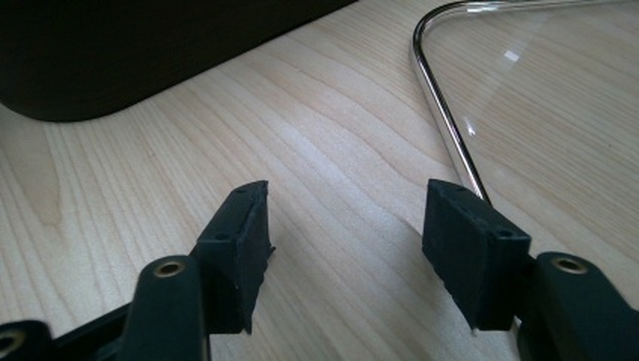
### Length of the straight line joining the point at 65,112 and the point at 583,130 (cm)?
20.8

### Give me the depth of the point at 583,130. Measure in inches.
5.2

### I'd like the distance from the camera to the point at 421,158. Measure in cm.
12.5

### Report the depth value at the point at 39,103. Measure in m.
0.124

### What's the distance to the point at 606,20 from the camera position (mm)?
171

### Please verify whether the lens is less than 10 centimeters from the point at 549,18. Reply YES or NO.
NO

